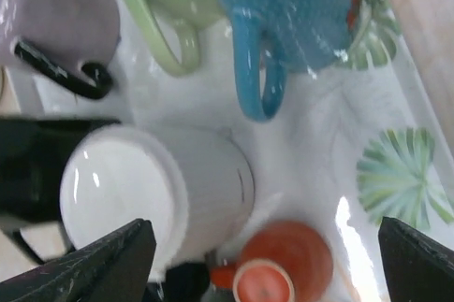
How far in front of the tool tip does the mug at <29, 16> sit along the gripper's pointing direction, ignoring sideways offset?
about 6.4 in

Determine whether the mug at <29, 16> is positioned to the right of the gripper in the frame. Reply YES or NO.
NO

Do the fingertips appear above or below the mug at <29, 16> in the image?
below

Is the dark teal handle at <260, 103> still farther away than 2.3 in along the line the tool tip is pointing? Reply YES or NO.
YES

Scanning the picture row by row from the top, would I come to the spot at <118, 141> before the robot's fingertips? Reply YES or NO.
YES

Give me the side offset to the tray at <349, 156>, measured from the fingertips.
2.1 in to the right

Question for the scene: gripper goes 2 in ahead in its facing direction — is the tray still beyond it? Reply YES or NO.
YES

